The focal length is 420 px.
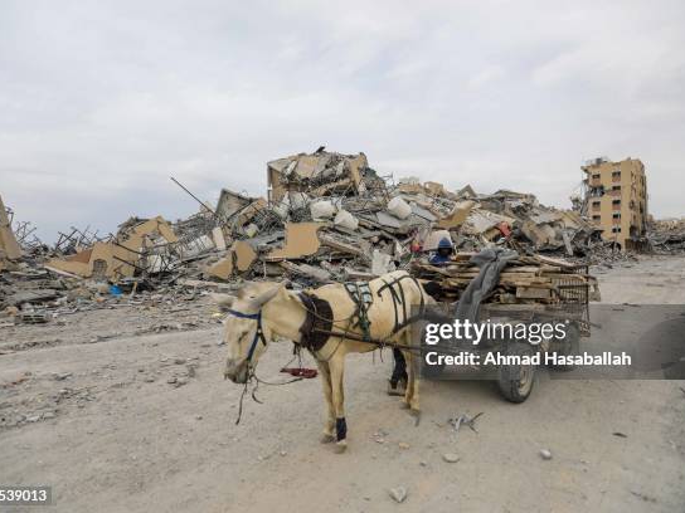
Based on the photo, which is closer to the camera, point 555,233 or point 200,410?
point 200,410

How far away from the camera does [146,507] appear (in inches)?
141

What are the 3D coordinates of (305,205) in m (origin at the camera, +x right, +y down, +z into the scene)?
(-1.97, -2.69, 22.21)

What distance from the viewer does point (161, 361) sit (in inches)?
298

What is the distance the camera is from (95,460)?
427 centimetres

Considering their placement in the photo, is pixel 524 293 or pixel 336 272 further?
pixel 336 272

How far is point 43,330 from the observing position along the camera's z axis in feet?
34.2

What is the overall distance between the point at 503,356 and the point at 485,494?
77.9 inches

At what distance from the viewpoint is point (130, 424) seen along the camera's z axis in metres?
5.06

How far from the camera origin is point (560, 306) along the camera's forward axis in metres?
5.99

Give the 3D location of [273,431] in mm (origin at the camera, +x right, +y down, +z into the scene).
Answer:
(-798, 2038, 4888)

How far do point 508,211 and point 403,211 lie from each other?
42.0 ft

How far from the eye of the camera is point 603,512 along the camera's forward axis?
3368 millimetres

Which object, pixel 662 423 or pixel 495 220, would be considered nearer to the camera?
pixel 662 423

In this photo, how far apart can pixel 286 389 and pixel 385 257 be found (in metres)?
10.9

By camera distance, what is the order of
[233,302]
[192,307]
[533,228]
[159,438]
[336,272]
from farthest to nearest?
[533,228] > [336,272] > [192,307] > [159,438] > [233,302]

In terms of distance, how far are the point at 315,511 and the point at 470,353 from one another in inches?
103

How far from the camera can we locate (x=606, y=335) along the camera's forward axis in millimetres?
8784

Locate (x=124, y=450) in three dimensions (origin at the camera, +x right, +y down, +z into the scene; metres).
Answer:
(-2.32, 2.07, 4.47)

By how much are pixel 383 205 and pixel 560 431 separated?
18.9m

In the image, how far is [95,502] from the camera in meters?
3.65

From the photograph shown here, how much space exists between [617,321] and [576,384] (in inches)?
203

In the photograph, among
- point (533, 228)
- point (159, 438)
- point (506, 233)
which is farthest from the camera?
point (533, 228)
